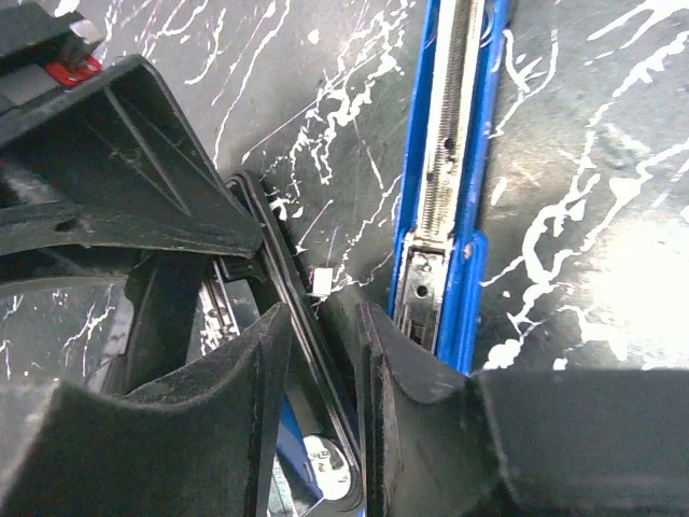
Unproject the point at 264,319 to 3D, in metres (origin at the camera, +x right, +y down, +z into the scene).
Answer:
(-0.023, 0.016, 0.123)

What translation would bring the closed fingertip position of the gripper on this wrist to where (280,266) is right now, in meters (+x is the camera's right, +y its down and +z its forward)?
(-0.020, -0.015, 0.038)

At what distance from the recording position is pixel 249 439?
0.092m

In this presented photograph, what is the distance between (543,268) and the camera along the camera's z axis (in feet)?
0.495

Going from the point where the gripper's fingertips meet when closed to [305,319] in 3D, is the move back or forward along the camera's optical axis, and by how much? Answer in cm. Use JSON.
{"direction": "forward", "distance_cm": 3.5}

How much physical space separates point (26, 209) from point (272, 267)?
99 millimetres

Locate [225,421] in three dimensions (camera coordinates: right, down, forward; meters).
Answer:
(-0.020, 0.027, 0.071)

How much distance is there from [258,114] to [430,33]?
8.6 centimetres

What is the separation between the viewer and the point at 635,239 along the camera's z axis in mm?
138

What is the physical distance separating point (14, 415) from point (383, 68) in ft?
0.554

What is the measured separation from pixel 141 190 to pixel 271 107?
3.13 inches

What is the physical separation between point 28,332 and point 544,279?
1.088 feet

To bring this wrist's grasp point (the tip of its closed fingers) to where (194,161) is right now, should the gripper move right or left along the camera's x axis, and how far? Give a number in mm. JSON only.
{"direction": "left", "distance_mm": 49}

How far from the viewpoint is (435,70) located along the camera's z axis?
14.1cm

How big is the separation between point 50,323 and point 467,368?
0.903 feet

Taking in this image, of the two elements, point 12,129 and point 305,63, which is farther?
point 305,63

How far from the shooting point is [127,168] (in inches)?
5.36

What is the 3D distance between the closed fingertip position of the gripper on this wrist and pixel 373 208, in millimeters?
51

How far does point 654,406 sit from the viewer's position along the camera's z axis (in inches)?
1.29

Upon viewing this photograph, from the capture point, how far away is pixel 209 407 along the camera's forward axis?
6.2 centimetres

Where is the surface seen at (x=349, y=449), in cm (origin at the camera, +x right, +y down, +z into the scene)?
(0.2, 7.9, 17.8)

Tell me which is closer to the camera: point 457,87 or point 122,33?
point 457,87

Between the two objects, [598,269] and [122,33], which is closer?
[598,269]

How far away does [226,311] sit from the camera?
202 millimetres

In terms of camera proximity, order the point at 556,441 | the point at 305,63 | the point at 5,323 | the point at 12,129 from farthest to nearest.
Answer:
the point at 5,323 > the point at 305,63 > the point at 12,129 > the point at 556,441

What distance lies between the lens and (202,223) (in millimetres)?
156

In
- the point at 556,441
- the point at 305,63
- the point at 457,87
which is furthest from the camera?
the point at 305,63
